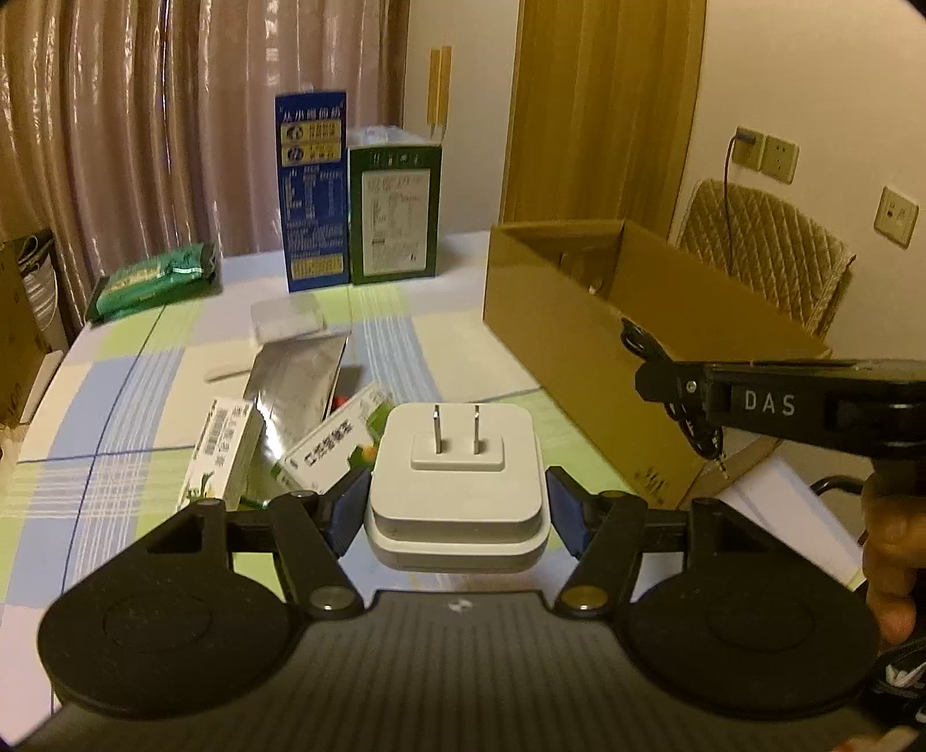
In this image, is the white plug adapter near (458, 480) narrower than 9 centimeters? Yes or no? Yes.
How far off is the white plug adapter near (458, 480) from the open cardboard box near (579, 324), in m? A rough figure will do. 0.26 meters.
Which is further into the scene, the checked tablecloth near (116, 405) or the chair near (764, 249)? The chair.
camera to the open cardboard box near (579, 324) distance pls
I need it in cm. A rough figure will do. 36 centimeters.
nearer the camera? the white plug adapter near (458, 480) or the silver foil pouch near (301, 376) The white plug adapter.
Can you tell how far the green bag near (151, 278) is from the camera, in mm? 505 millimeters.
